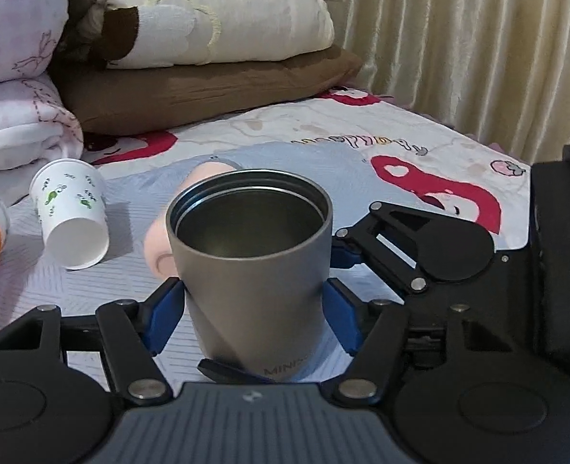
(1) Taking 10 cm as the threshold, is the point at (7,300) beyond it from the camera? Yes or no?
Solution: yes
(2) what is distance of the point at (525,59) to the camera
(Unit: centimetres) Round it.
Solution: 71 cm
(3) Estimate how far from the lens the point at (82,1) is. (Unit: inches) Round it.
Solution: 16 in
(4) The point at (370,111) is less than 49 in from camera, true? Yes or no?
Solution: yes
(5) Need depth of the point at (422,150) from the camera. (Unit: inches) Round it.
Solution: 24 in
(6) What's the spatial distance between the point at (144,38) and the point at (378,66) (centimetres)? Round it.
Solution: 98 cm
